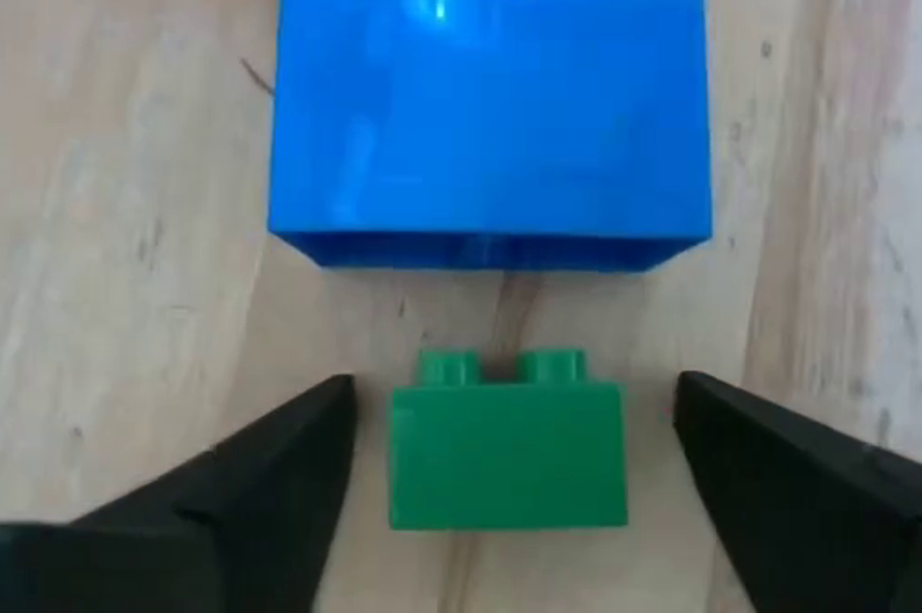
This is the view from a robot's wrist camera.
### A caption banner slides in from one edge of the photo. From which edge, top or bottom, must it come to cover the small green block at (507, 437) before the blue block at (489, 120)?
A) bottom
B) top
A

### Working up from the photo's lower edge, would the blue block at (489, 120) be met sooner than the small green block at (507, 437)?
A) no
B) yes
A

